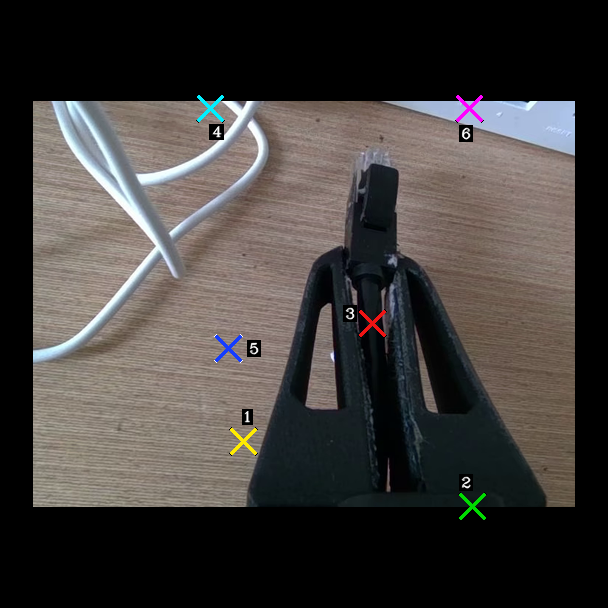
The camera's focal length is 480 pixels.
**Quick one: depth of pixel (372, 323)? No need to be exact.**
10 cm

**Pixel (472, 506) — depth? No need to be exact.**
6 cm

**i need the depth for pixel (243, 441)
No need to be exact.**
12 cm

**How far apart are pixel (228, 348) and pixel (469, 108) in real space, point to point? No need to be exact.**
10 cm

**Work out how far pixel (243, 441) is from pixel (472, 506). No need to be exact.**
7 cm

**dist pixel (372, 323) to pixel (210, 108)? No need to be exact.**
9 cm

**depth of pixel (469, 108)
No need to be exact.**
15 cm

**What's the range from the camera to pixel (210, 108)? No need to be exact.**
14 cm

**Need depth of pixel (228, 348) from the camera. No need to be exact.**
13 cm

